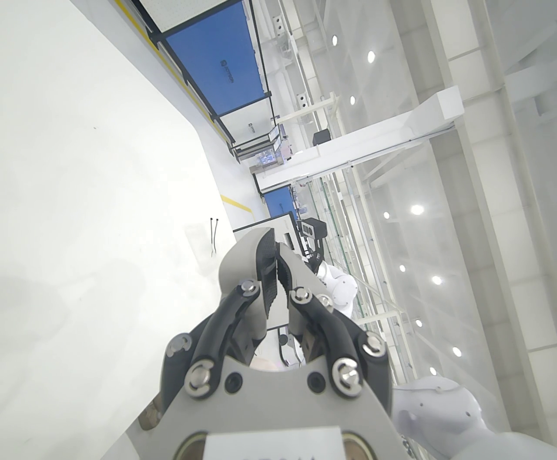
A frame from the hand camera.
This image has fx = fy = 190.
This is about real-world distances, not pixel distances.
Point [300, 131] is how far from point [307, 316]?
4.74 m.
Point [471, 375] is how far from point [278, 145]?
4.86 m.
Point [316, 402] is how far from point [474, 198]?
3.98 m.
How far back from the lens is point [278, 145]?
2.90 m.
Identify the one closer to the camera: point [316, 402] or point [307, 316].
Point [316, 402].
